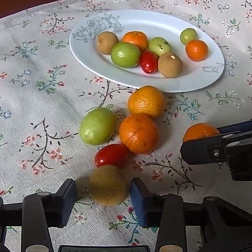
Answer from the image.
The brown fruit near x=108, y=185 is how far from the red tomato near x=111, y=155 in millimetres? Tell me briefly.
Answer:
Estimated: 28 mm.
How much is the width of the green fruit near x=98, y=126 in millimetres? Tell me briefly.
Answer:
Somewhere near 27 mm.
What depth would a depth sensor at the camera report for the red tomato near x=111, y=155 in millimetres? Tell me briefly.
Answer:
It's 171 mm away.
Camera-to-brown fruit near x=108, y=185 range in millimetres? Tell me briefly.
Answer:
Looks like 150 mm.
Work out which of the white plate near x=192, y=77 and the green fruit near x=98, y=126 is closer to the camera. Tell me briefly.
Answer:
Should be the green fruit.
